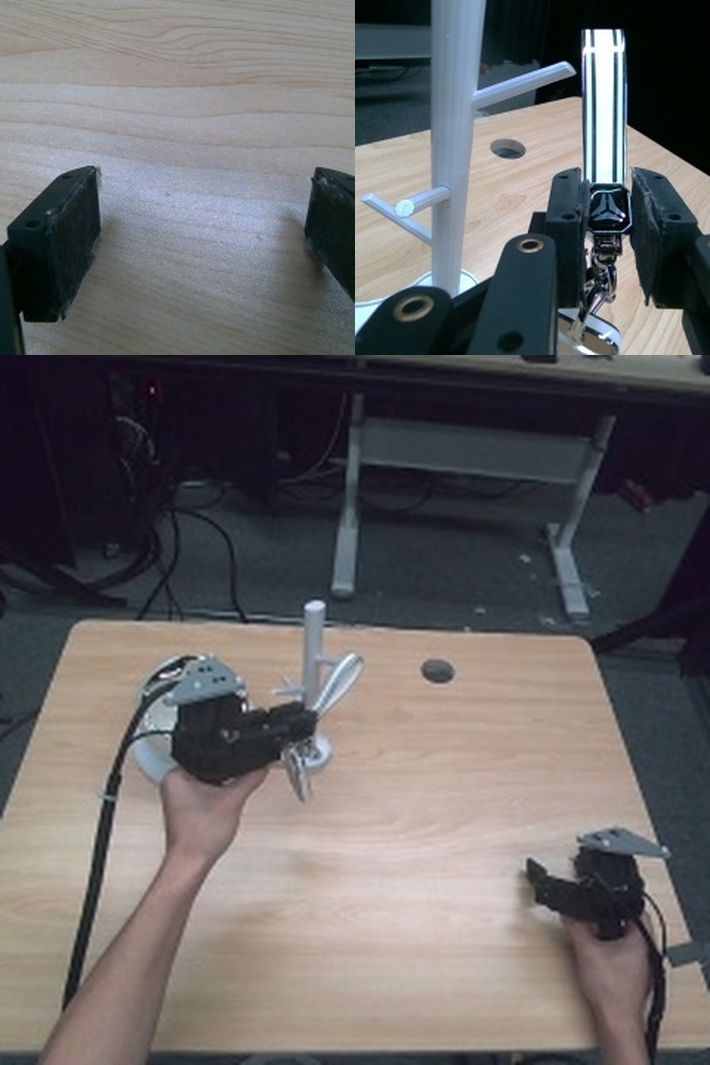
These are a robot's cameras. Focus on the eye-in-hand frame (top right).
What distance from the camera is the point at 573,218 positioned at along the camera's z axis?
8.1cm

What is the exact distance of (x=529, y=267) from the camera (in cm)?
6.6

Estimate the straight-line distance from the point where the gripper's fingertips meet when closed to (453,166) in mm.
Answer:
88

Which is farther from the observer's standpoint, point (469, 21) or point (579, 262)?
point (469, 21)

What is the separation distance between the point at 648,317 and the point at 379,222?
10.74 inches

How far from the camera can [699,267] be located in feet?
0.212

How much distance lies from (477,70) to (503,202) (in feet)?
0.785

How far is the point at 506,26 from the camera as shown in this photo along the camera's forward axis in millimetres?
2239

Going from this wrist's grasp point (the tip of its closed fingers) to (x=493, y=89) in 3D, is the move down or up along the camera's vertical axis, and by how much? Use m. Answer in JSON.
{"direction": "up", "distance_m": 0.050}

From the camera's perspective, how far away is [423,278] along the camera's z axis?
27.6 cm

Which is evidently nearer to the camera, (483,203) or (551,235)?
(551,235)

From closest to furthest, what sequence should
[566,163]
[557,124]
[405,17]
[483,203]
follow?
[483,203]
[566,163]
[557,124]
[405,17]

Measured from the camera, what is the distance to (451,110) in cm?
15.3

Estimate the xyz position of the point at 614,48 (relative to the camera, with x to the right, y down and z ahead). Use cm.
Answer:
(2.6, -4.1, 9.9)

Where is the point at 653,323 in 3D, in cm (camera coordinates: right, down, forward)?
(11.2, 13.6, 28.6)

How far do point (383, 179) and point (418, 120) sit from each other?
1309 millimetres

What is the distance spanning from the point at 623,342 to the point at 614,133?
0.235 m

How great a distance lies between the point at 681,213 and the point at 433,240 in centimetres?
17.1

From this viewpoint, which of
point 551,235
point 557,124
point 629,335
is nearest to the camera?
point 551,235

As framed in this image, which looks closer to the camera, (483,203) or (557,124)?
(483,203)

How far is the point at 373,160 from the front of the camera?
398mm

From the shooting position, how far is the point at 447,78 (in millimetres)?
146

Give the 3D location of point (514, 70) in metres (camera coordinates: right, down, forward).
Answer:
(-0.127, -0.781, 2.375)

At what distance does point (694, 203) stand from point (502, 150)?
0.285 meters

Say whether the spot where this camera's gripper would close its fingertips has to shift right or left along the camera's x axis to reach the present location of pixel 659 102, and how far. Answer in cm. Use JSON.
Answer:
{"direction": "right", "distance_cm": 29.0}

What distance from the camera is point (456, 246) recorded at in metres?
0.213

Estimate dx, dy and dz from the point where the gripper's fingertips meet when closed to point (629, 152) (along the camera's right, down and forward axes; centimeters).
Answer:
(13.4, -4.8, 40.1)
